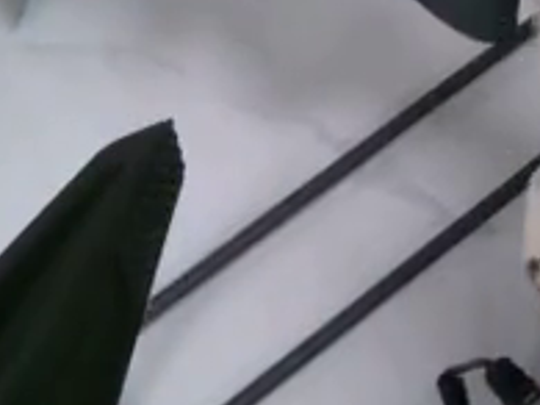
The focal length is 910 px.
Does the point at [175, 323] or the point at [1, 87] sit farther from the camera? My answer is the point at [1, 87].
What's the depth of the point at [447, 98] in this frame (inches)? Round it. 38 in from the camera.
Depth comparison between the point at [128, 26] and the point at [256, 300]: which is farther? The point at [128, 26] is the more distant one.
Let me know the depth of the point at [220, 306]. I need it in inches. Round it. It's 36 in away.
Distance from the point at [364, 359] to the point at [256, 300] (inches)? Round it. Roughly 5 in.
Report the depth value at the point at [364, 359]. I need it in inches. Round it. 33 in from the camera.
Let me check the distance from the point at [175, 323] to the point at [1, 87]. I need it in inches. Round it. I'd say 17 in.
